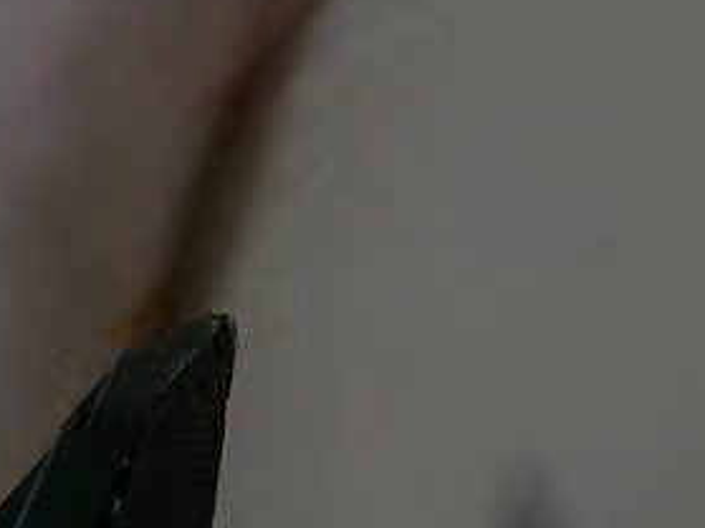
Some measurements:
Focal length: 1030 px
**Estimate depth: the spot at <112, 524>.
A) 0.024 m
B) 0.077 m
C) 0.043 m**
B) 0.077 m

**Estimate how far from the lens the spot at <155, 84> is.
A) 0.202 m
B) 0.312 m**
B) 0.312 m

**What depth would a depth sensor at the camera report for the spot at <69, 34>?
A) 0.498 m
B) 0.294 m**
B) 0.294 m

